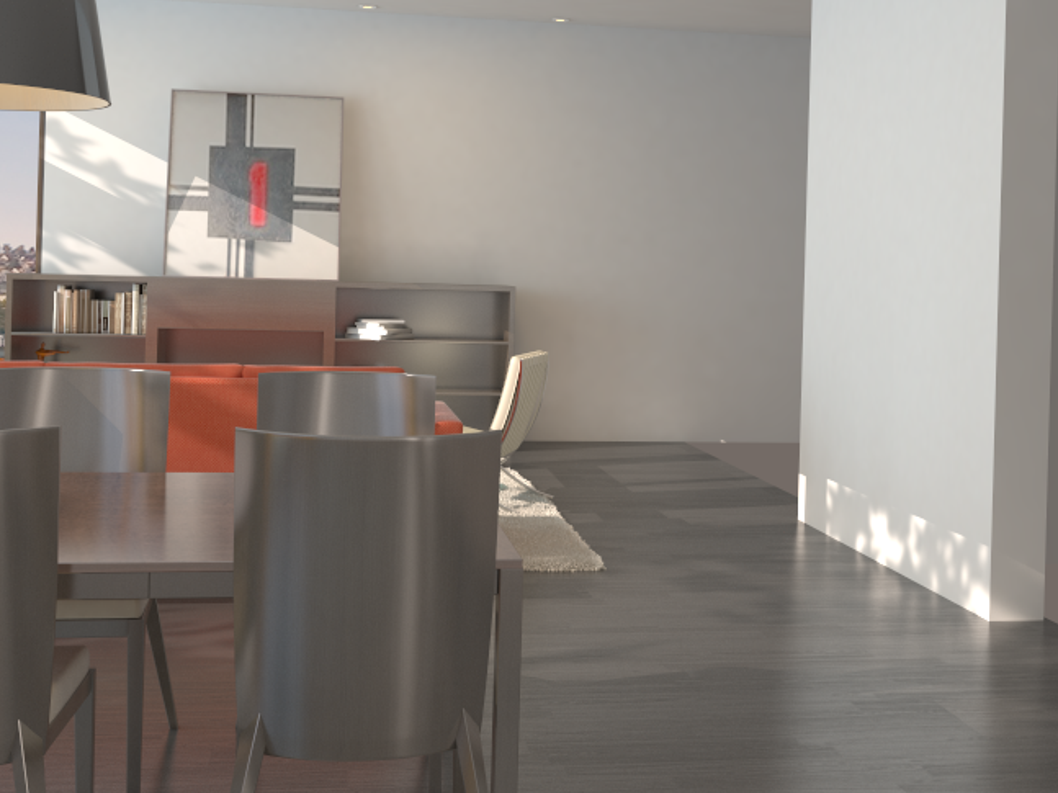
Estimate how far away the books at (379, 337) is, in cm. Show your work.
Edges: (344, 336), (414, 335)
True size ≈ 49.2 cm
Size in pixels = √((414 − 344)² + (336 − 335)²) = 70 px
Focal length ≈ 1450 px
Depth = focal length × true size ÷ size in pixels = 1450 × 49.2 ÷ 70 = 1019.1 cm
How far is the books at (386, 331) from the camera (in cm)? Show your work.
Edges: (345, 331), (413, 332)
True size ≈ 47.8 cm
Size in pixels = √((413 − 345)² + (332 − 331)²) = 68 px
Depth = focal length × true size ÷ size in pixels = 1450 × 47.8 ÷ 68 = 1019.3 cm
